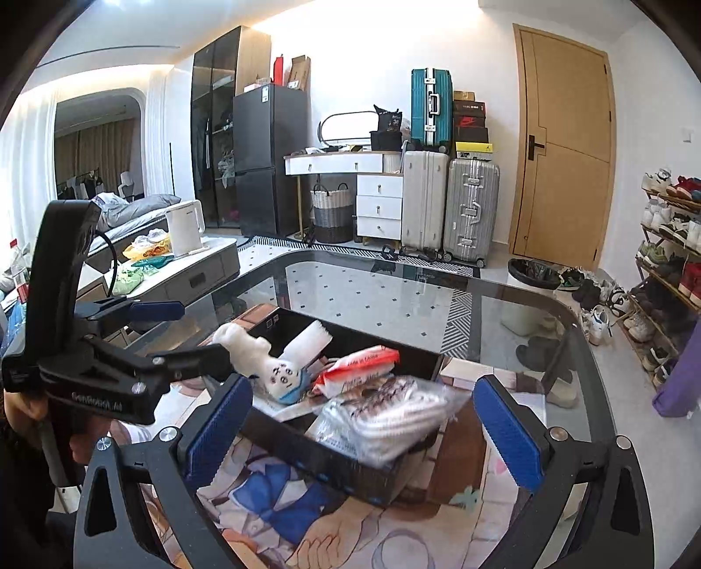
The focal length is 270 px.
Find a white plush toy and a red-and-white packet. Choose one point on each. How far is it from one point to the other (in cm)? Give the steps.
White plush toy: at (283, 380), depth ≈ 21.0 cm
Red-and-white packet: at (373, 362), depth ≈ 19.8 cm
Gap across the image ≈ 7.6 cm
Depth gap = 21.0 - 19.8 = 1.2 cm
Straight-line distance = sqrt(gap across the image^2 + depth gap^2) = sqrt(7.6^2 + 1.2^2) = 7.7 cm
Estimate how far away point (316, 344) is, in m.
0.231
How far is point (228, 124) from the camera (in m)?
1.959
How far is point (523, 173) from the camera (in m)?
1.712
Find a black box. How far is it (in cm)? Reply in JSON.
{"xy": [461, 107], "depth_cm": 143.8}
